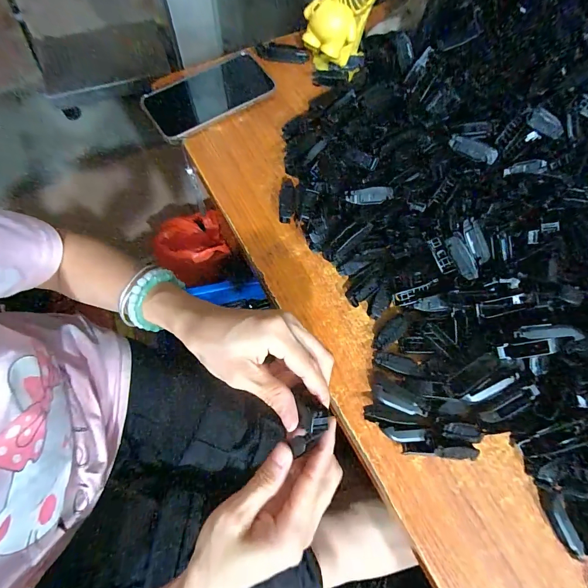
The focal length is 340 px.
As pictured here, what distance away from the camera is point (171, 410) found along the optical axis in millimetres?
484

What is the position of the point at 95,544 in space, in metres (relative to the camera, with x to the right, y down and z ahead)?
(-0.214, 0.269, 0.377)

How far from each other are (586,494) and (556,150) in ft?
1.129

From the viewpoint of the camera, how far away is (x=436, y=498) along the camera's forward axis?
1.075ft

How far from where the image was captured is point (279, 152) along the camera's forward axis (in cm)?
42.5

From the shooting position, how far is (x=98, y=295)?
0.341 metres

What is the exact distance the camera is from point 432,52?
1.294 ft

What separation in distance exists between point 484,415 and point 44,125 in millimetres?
1514

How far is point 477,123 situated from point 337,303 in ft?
0.828

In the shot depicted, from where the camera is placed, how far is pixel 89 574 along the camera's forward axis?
0.360m

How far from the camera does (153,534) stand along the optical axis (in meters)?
0.390

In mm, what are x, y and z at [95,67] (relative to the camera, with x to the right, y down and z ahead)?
(-758, -866, 1227)

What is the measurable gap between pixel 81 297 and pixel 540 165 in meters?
0.506

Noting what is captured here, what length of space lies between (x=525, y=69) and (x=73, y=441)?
0.638 meters

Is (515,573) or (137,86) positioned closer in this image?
(515,573)

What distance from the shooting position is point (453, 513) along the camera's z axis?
325 mm

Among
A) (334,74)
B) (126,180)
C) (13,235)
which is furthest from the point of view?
(126,180)

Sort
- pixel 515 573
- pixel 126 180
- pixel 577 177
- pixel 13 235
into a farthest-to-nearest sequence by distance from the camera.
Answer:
pixel 126 180, pixel 577 177, pixel 515 573, pixel 13 235

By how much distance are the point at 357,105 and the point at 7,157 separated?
55.08 inches

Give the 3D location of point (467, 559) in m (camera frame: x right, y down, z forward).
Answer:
(0.152, 0.232, 0.315)

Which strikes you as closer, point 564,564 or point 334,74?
point 564,564

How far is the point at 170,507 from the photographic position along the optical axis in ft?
1.350

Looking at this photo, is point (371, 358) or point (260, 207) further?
point (260, 207)
